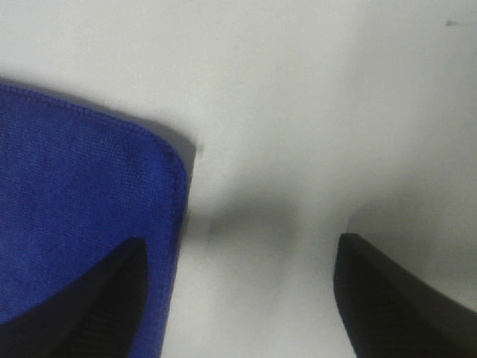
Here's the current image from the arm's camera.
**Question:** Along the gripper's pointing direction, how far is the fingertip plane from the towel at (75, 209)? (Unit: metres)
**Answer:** 0.032 m

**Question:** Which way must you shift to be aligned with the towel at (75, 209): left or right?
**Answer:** Left

